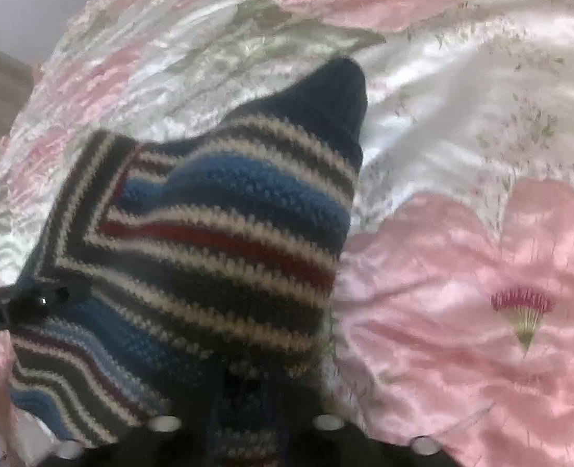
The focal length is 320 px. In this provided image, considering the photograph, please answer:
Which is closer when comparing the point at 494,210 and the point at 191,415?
the point at 191,415

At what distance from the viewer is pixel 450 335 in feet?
0.477

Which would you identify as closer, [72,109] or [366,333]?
[366,333]

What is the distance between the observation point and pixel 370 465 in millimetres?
60

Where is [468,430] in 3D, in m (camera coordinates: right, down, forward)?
(0.098, 0.094, 0.122)

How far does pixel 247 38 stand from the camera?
0.311 metres

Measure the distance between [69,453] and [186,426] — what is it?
0.034m

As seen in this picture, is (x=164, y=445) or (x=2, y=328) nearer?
(x=164, y=445)

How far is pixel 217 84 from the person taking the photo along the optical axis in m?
0.309

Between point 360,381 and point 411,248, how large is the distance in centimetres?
7.9

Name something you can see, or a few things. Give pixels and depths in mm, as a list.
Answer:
- bedspread (504, 317): 135 mm

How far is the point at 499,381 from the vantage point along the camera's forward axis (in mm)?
124

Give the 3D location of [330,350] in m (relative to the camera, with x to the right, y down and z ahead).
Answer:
(0.025, 0.062, 0.164)

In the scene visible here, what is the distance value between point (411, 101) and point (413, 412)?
0.201m

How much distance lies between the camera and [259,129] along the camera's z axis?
0.470 feet

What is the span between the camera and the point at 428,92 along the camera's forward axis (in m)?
0.204

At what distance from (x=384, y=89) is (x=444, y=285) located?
0.152 meters

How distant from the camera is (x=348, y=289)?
0.602 ft
